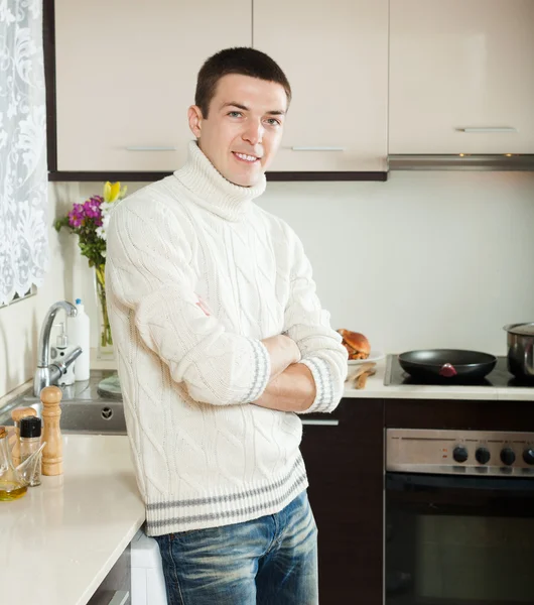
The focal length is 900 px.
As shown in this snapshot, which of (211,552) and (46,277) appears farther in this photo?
(46,277)

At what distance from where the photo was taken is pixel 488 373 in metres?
2.73

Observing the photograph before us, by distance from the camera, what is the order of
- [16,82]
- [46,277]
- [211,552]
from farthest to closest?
[46,277] > [16,82] > [211,552]

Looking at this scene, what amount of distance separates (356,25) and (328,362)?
1.33 m

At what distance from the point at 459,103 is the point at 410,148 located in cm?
20

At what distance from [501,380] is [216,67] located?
144 centimetres

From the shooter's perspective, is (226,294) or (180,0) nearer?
(226,294)

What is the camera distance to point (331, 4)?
2.72 metres

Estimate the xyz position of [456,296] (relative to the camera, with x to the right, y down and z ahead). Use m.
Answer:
(0.66, -0.02, 3.16)

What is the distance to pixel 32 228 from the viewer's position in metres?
2.47

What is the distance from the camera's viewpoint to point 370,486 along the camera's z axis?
8.79ft

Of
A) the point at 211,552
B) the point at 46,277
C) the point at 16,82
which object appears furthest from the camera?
the point at 46,277

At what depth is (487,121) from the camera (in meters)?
2.76

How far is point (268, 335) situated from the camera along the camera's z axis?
1.79 m

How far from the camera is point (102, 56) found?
2.76 metres

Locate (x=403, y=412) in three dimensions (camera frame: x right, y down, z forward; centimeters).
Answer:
(40, 32, 263)

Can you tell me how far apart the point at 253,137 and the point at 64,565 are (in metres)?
0.86

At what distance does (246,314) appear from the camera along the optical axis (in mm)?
1750

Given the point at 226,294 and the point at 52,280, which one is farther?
the point at 52,280

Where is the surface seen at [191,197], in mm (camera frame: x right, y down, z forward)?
(-146, -204, 1752)

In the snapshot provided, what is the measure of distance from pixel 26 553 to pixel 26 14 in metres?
1.50

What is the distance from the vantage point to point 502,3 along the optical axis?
2.73 m

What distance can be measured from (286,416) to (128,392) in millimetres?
327
